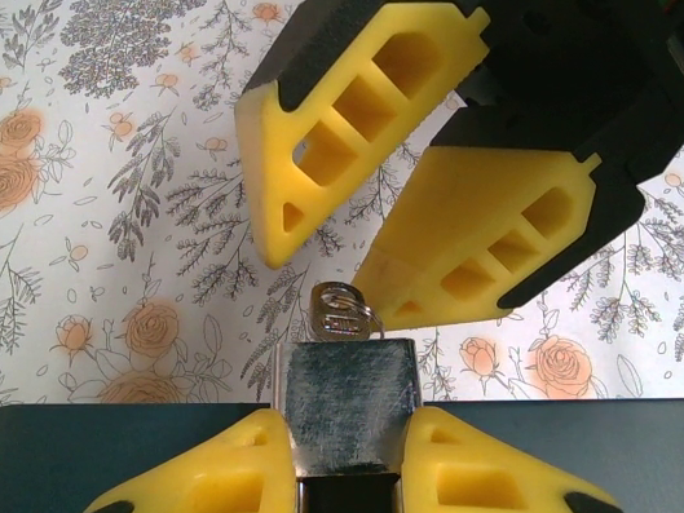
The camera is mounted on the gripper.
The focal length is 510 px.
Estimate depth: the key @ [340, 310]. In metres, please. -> 0.110 m
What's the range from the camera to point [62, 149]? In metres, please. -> 0.308 m
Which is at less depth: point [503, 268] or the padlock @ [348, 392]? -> The padlock @ [348, 392]
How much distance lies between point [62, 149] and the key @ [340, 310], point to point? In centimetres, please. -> 27.3 cm
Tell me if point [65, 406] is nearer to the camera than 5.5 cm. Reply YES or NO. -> NO
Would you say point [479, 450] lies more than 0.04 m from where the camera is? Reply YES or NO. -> YES
